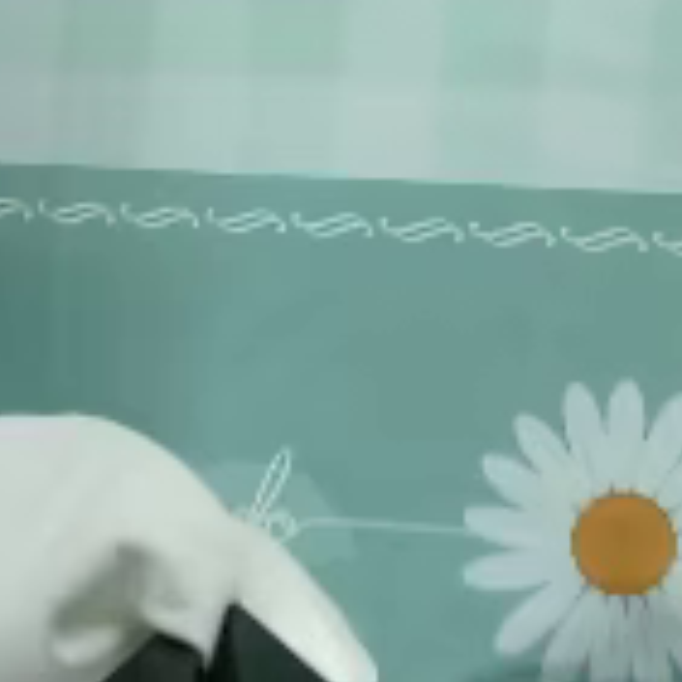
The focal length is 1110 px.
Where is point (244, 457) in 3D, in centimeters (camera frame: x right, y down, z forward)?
(-4.0, 4.8, 45.4)

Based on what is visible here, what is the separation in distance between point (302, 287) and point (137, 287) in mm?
69

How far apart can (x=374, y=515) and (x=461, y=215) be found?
12.8 centimetres

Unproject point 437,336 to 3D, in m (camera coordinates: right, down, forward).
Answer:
(0.039, -0.002, 0.462)

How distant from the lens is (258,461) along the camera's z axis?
1.488ft

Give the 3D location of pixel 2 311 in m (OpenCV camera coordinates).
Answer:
(-0.143, -0.013, 0.459)

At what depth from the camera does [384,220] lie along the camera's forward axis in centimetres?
46.7

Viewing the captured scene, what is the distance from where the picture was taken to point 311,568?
1.473ft

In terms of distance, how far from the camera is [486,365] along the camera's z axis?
1.511ft

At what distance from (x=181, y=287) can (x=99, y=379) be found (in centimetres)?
5.2

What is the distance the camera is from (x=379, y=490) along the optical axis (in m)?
0.453

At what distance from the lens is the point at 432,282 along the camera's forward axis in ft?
1.524

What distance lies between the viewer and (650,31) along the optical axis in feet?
1.570

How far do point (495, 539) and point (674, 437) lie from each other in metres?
0.081

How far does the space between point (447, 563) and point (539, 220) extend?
0.473 feet

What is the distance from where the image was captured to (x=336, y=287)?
1.521 feet

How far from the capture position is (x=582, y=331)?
46.3 cm

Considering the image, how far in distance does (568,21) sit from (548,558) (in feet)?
0.715
